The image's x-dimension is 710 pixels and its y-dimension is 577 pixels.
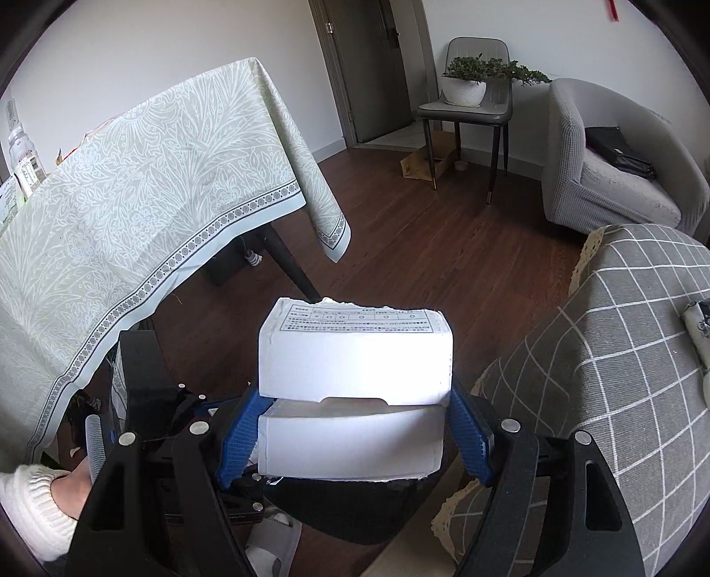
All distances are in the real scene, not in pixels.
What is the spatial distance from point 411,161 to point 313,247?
2.618 ft

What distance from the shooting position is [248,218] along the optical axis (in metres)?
0.415

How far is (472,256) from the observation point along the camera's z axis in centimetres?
90.4

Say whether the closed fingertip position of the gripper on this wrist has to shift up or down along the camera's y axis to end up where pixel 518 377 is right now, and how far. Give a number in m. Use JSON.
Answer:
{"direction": "down", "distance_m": 0.026}

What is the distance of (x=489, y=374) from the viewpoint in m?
0.259

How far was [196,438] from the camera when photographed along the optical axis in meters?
0.066

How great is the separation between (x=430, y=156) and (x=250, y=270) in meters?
1.009

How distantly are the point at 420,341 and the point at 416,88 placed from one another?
9.356 feet

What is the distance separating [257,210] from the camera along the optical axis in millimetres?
412

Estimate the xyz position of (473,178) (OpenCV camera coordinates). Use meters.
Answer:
(0.658, -0.665, 1.300)

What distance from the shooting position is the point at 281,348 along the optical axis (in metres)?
0.101

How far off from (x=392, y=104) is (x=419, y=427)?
272.5 centimetres

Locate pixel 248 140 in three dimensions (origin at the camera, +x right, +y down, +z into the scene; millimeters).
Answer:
(-162, -243, 344)

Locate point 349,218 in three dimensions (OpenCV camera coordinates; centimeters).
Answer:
(-2.2, -37.2, 122.6)

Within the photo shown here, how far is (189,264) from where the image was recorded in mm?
372

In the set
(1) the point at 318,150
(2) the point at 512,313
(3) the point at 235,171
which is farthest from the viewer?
(1) the point at 318,150

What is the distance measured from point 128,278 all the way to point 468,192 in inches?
53.94

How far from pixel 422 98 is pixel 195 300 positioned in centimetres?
258.4

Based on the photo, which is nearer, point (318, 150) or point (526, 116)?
point (526, 116)

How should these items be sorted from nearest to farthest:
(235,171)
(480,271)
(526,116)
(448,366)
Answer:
(448,366), (235,171), (480,271), (526,116)

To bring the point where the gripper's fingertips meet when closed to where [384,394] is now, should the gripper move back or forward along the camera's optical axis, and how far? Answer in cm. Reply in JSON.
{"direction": "back", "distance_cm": 3.2}

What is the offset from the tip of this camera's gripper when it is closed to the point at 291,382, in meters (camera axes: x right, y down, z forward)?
(-0.025, -0.005, -0.031)

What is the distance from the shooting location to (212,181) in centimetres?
34.8

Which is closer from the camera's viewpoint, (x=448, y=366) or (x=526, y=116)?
(x=448, y=366)

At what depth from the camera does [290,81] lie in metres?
1.408

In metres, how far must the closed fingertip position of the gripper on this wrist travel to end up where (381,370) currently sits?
0.033

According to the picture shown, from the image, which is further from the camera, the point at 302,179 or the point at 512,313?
the point at 512,313
